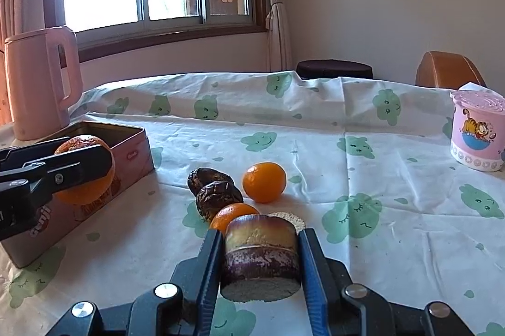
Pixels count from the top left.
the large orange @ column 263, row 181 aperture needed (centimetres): 4
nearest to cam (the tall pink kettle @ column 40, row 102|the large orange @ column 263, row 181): large orange
